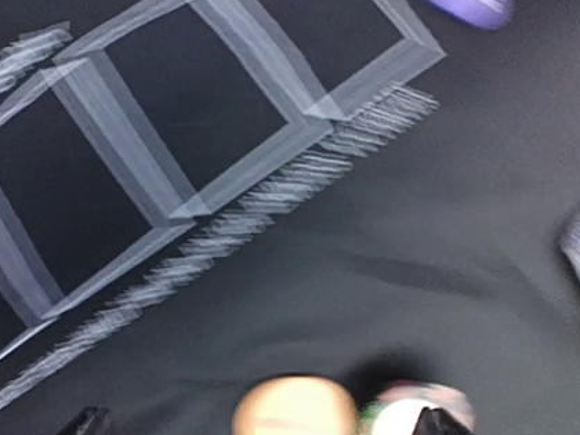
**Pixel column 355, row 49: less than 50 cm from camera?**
Yes

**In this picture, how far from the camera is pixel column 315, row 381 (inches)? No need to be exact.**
Around 8 in

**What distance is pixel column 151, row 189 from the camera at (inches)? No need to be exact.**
Around 8 in

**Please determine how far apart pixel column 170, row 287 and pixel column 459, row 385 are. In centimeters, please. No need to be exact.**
Around 15 cm

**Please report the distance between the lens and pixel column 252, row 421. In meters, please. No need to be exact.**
Around 0.20 m

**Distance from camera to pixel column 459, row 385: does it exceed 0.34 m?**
No

